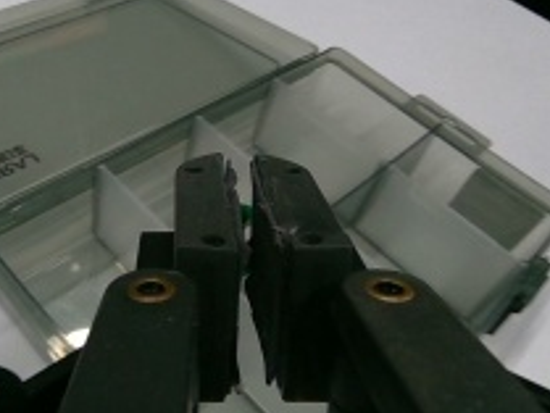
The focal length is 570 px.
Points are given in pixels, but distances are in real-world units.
What is the Euclidean distance between the point at (106, 35) and the point at (414, 298)?
Answer: 27.7 centimeters
Say how far the point at (367, 14) is from the point at (488, 293).
Answer: 24.9 centimeters
Taking depth into account, what's the distance between the point at (485, 109) and the point at (246, 114)?
Answer: 18.0 centimeters
Guess how far the point at (414, 298) is from the lens.
Answer: 7.3 centimeters
Tell me if the point at (59, 243) is farther away than the point at (246, 114). Reply YES or NO.
Answer: NO
Is the point at (488, 293) located more distant from the camera compared to the point at (106, 35)? Reply YES or NO.
Answer: NO
Please verify whether the lens is less than 20 centimeters from the point at (485, 109). Reply YES or NO.
Answer: NO
Estimate depth: the point at (367, 14).
Answer: 41.2 centimeters
